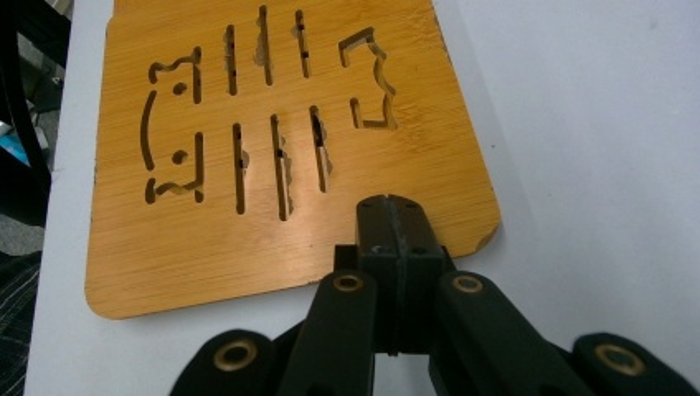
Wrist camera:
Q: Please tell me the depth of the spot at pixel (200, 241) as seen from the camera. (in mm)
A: 124 mm
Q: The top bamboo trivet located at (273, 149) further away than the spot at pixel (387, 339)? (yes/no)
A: Yes
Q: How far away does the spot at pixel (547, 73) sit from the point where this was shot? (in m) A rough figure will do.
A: 0.14 m
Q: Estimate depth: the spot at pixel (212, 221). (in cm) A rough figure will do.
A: 13 cm
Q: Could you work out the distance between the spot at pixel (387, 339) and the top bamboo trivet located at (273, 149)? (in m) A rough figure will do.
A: 0.08 m
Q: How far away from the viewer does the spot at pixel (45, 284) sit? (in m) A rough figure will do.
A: 0.14 m
